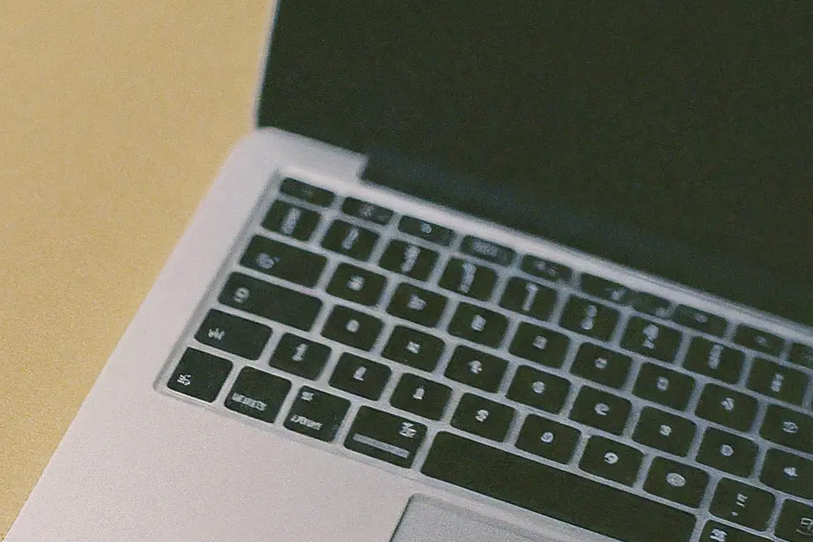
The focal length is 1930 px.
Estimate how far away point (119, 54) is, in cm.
76.1
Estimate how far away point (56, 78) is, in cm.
74.7
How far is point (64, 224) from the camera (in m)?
0.703
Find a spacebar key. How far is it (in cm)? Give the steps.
Position in the image: (559, 495)
Edge pixels: (429, 451), (689, 537)
Size in the image = √((689 − 429)² + (537 − 451)²) = 274 px
Real size ≈ 8.8 cm
Distance from the camera = focal length × real size ÷ size in the image = 1930 × 8.8 ÷ 274 = 62.0 cm
